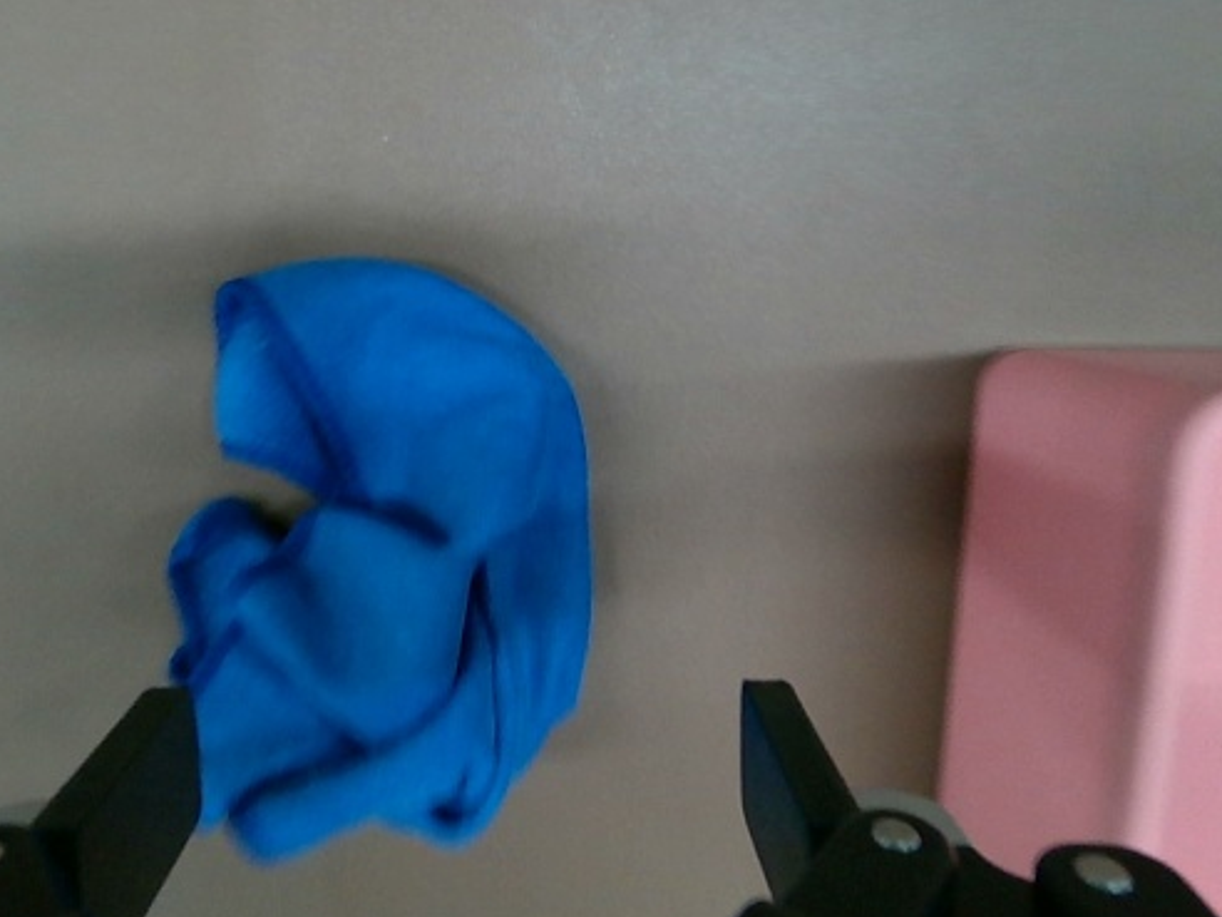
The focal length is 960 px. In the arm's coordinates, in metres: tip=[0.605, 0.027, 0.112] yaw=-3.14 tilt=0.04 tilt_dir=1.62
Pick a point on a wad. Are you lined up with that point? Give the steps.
Wad: at (393, 565)
Where the gripper would land: (486, 539)
Error right in the picture ≈ -0.023 m
Error up in the picture ≈ -0.006 m
Picture right, in the arm's axes = (cos(yaw), sin(yaw)) = (cos(-3.14), sin(-3.14)) = (-1.000, -0.002)
Picture up, in the arm's axes = (-sin(yaw), cos(yaw)) = (0.002, -1.000)
Move = error right × picture right + error up × picture up = -0.023 × (-1.000, -0.002) + (-0.006) × (0.002, -1.000) = (0.023, 0.006) m
New position = tip + move = (0.605, 0.027) + (0.023, 0.006) = (0.628, 0.033) m
Distance to move = √(0.023² + 0.006²) = 0.024 m
Lined up (within 0.02 m)? 0.024 ≥ 0.02, so no
